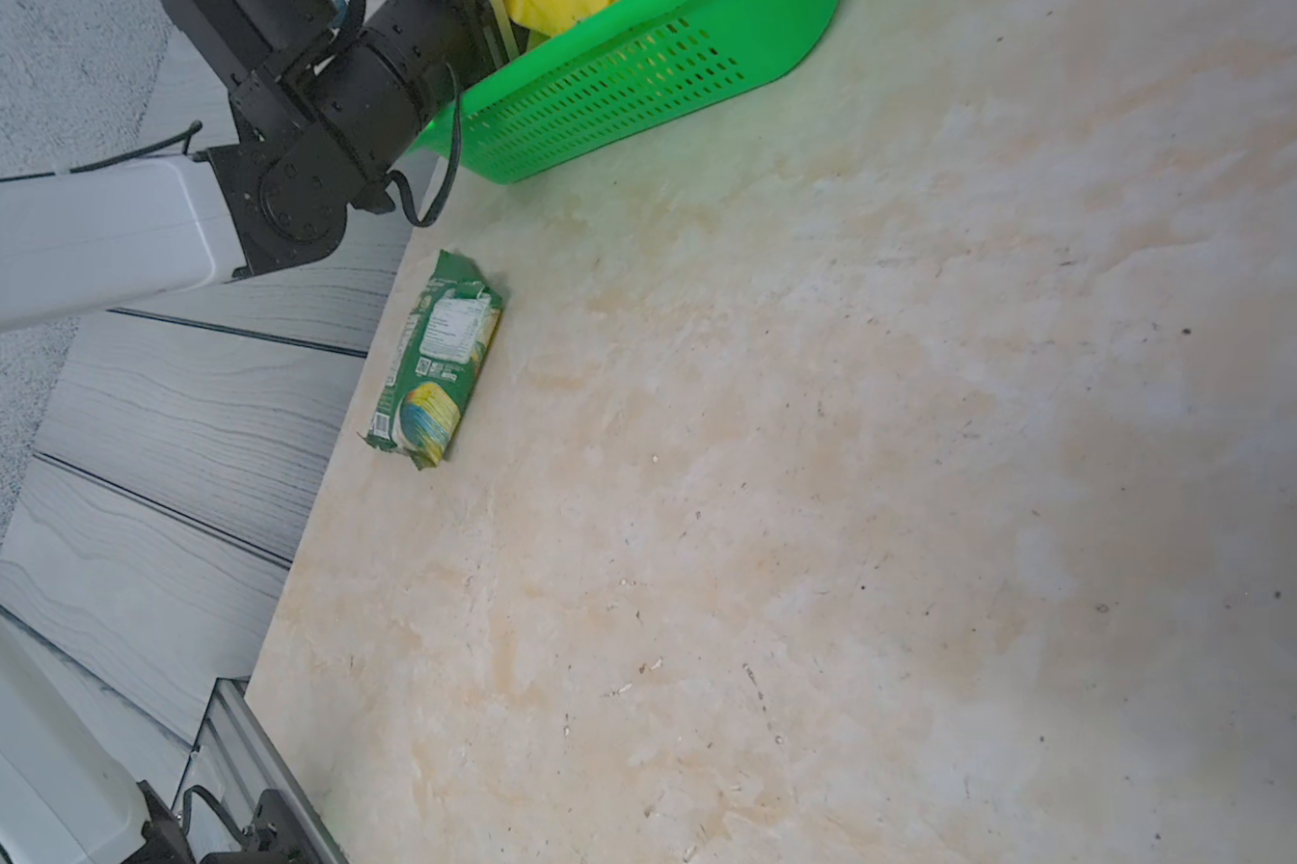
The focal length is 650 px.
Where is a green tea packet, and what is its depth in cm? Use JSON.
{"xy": [451, 324], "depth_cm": 48.0}
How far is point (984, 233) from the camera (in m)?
0.251
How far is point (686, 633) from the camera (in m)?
0.302
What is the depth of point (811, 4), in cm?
31.9
